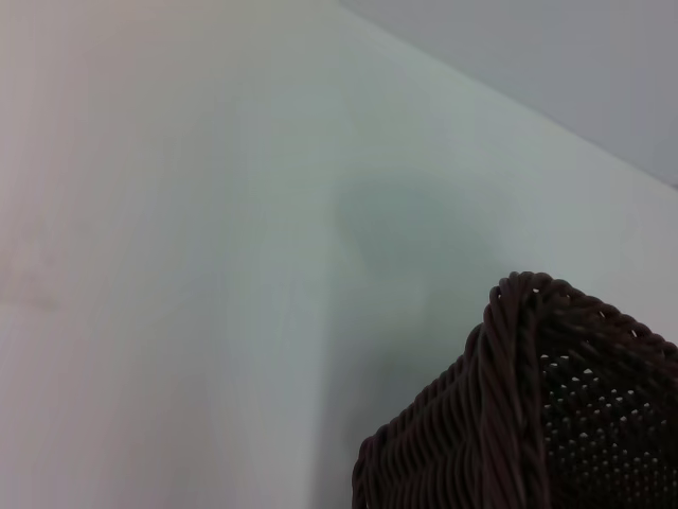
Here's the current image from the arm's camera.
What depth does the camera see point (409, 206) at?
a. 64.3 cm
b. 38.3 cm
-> b
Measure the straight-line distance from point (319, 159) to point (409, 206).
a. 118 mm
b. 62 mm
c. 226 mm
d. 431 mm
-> b
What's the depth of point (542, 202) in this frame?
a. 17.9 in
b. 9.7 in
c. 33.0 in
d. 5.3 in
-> a
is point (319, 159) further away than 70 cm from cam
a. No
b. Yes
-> a
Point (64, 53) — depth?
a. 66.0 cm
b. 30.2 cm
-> b
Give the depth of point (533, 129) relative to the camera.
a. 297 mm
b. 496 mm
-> b
